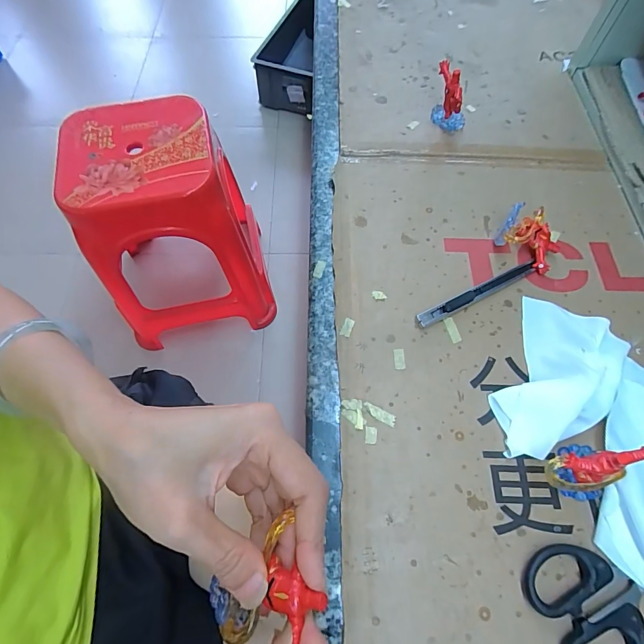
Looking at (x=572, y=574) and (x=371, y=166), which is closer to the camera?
(x=572, y=574)

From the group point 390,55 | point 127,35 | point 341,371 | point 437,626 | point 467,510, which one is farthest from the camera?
point 127,35

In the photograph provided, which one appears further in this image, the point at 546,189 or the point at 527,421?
the point at 546,189

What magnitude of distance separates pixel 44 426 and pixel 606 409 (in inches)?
16.49

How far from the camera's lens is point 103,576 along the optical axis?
0.280m

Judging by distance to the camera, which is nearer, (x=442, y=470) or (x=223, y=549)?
(x=223, y=549)

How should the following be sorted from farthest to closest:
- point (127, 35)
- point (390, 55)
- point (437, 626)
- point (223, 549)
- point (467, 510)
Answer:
point (127, 35) > point (390, 55) > point (467, 510) > point (437, 626) > point (223, 549)

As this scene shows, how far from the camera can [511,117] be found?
40.6 cm

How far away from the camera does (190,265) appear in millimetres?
1274

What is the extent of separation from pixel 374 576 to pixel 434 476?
0.070 m

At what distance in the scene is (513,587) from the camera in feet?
0.732

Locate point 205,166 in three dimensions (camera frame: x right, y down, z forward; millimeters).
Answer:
(-225, -299, 727)

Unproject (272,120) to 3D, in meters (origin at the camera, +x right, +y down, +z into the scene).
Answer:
(-0.207, -0.840, 1.566)

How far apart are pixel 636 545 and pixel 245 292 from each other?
85.0 centimetres

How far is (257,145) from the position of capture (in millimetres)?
1504

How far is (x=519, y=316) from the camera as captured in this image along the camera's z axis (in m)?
0.302

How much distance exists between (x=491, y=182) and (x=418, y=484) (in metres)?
0.281

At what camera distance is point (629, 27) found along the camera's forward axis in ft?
1.275

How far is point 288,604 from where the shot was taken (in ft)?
0.549

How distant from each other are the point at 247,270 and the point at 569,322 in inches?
29.90

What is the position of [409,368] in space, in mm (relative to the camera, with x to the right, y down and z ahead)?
(65, 34, 280)

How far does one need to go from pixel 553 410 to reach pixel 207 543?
0.229 m

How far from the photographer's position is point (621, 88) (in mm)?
413
